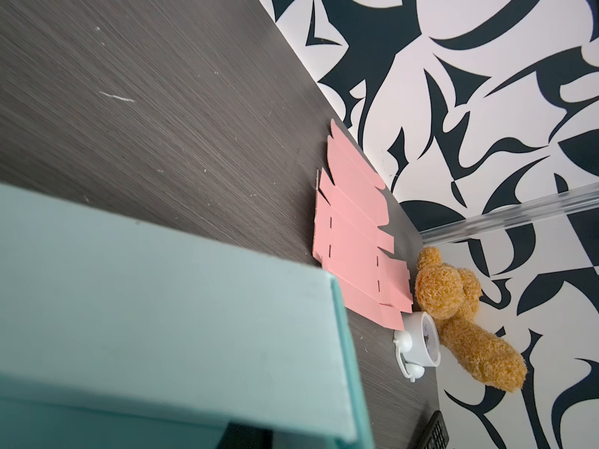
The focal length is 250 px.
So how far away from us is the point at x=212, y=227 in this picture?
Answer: It's about 23.0 centimeters away.
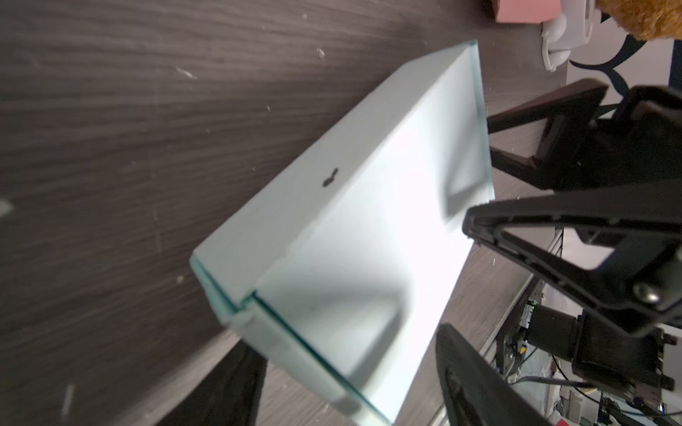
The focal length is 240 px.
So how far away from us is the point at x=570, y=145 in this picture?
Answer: It's about 15.2 centimeters away.
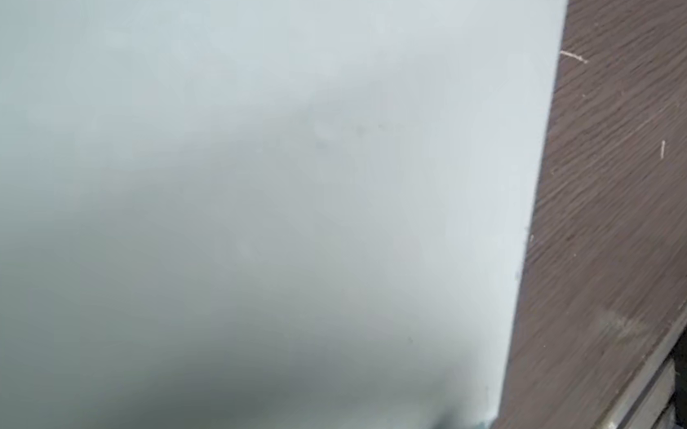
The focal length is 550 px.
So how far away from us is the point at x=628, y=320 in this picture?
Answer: It's about 26.3 centimeters away.
